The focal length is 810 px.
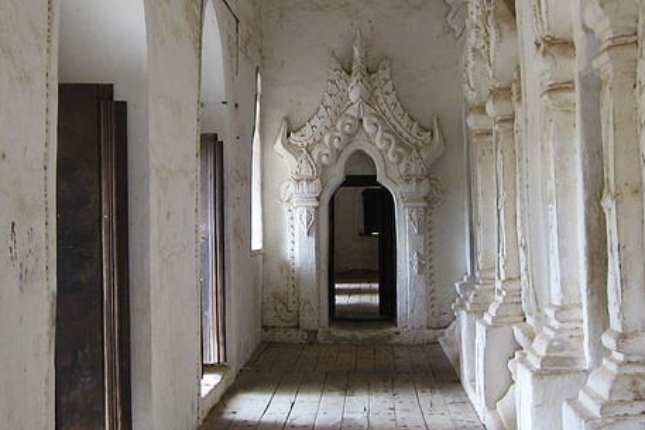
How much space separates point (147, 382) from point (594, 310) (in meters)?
2.22

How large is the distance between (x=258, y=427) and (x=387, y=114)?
4.34m

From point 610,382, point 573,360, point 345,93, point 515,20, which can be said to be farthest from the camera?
point 345,93

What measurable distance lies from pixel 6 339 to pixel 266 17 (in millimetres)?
7090

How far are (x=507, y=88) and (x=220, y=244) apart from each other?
275 centimetres

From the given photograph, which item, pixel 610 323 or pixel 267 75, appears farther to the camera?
pixel 267 75

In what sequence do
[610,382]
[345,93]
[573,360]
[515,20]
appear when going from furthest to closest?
[345,93], [515,20], [573,360], [610,382]

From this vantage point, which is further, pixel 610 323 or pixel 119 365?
pixel 119 365

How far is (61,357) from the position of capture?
4079 millimetres

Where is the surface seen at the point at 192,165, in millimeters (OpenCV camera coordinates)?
(-846, -324, 5268)

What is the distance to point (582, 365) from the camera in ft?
13.1

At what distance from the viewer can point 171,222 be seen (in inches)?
185

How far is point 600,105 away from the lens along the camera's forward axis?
3303mm

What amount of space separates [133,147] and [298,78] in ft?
16.5

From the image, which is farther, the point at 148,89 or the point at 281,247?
the point at 281,247

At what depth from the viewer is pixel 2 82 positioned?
2.43 m

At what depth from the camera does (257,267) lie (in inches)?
346

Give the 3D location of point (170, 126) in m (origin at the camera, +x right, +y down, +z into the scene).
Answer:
(-0.88, -0.51, 4.64)

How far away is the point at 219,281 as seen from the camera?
22.7 feet

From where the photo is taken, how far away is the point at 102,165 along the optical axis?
158 inches

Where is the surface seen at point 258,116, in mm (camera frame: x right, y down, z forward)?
(-711, -1108, 9022)

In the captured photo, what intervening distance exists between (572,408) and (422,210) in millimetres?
5874

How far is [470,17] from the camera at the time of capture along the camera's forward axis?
20.8ft
